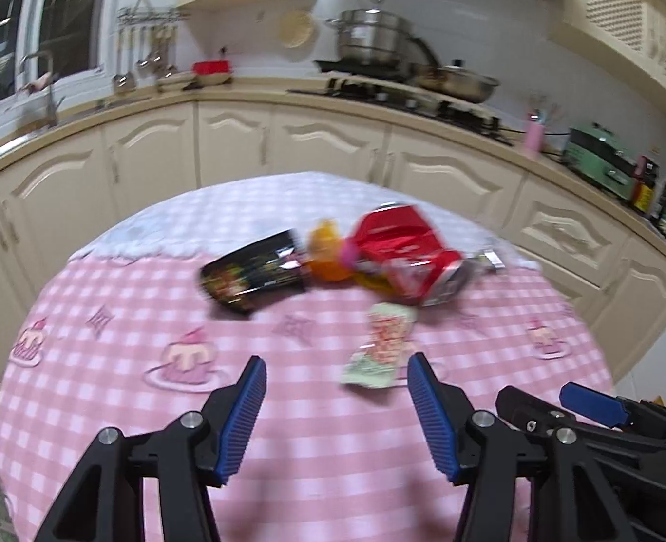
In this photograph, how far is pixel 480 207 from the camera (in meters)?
0.78

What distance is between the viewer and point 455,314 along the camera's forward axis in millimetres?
241

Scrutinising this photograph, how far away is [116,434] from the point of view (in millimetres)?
60

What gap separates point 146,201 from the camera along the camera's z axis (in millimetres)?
1001

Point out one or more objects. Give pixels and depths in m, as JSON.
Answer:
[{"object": "black snack packet", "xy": [255, 276], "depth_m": 0.223}, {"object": "stove", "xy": [448, 110], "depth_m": 0.932}, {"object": "crushed red can", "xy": [406, 256], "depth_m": 0.224}, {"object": "pink checked cloth", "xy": [105, 390], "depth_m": 0.141}, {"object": "orange wrapper", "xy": [326, 251], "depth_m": 0.241}]

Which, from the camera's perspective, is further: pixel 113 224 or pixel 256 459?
pixel 113 224

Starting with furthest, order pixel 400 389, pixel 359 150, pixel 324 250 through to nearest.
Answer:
1. pixel 359 150
2. pixel 324 250
3. pixel 400 389

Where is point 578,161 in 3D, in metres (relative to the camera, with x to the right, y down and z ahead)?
(0.808, -0.374, 0.694)

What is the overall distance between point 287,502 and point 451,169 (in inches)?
33.29

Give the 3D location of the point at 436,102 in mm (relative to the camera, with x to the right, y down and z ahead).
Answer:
(386, -641, 959)

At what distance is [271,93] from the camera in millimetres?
869

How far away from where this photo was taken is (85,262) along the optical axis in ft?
0.76

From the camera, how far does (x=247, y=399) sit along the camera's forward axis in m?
0.09

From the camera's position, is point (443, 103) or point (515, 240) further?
point (443, 103)

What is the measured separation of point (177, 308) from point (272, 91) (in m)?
0.94

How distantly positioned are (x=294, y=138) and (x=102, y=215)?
73.5 cm

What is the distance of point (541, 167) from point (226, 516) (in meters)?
0.91

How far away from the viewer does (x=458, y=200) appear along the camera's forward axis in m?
0.81
